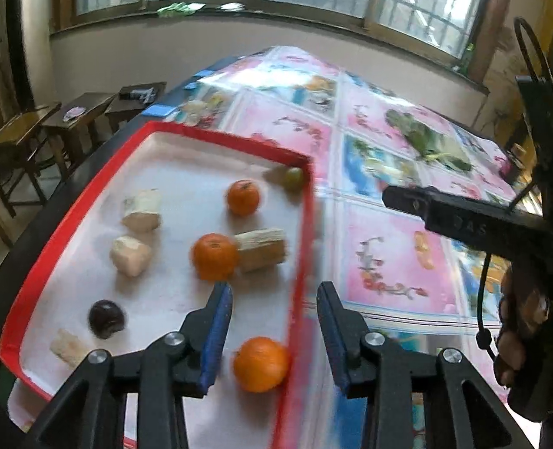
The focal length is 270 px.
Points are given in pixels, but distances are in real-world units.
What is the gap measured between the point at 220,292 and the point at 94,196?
187 mm

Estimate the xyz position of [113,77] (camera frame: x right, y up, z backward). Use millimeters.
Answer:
(-980, 879, -1212)

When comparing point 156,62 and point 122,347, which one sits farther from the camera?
point 156,62

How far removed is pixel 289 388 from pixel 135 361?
0.100 m

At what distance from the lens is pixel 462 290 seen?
0.235 meters

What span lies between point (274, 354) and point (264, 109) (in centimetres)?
31.8

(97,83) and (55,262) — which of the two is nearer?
(55,262)

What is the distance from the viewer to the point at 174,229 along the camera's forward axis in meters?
0.226

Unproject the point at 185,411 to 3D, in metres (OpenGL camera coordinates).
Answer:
(-0.058, -0.121, -0.135)

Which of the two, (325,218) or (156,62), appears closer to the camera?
(325,218)

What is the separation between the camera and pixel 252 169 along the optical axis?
29.7 centimetres

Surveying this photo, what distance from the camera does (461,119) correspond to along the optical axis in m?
1.188

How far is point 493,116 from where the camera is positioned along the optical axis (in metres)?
1.100

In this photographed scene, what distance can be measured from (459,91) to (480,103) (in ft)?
0.569

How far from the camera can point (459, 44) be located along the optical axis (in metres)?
1.026

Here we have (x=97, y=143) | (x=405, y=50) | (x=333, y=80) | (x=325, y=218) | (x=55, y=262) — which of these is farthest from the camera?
(x=97, y=143)

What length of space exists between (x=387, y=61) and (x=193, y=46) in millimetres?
988

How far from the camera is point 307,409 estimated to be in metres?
0.150

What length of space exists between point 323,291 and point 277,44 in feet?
4.370

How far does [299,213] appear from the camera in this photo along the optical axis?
0.265m

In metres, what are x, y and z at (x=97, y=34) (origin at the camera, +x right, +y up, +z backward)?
(-1.055, 1.117, -1.011)

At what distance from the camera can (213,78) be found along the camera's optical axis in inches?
14.24

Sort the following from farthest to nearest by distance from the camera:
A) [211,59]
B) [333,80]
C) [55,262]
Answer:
1. [211,59]
2. [333,80]
3. [55,262]
